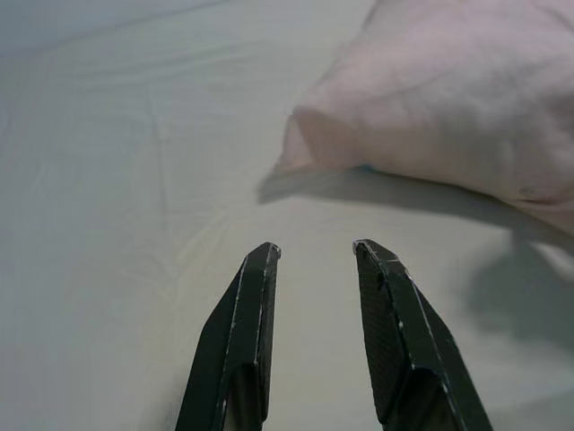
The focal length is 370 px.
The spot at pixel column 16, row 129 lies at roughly 53 cm from the camera.
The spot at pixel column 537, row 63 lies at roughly 22 cm from the camera.
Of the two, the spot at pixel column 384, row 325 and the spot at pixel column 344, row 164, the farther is the spot at pixel column 344, row 164.
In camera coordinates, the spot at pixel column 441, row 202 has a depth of 30 cm.
